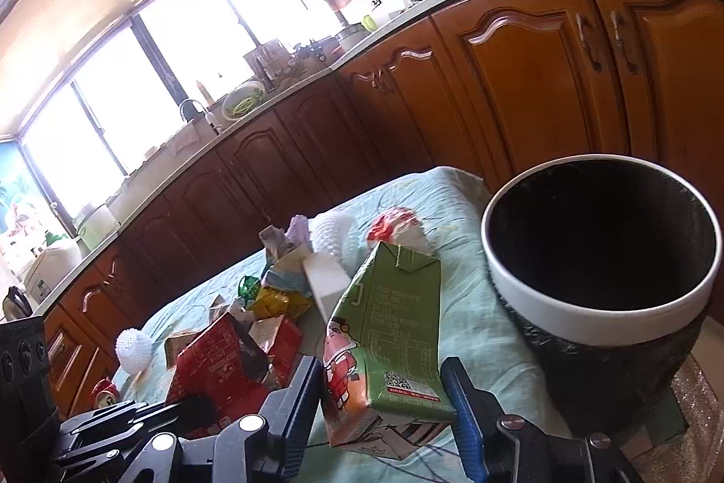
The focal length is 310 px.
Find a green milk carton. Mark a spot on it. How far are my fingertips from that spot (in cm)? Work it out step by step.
Where the fingertips would meet: pixel (381, 368), depth: about 12.9 cm
Green milk carton: pixel (385, 402), depth: about 8.9 cm
Ahead = object depth - fingertip depth = 8.9 - 12.9 = -4.0 cm
Right of the fingertips: about 0.1 cm
Down from the fingertips: about 0.0 cm
Total distance = sqrt(ahead^2 + right^2 + down^2) = sqrt((-4.0)^2 + 0.1^2 + 0.0^2) = 4.0 cm
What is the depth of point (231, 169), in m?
1.35
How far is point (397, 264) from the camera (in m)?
0.14
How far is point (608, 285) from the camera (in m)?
0.28
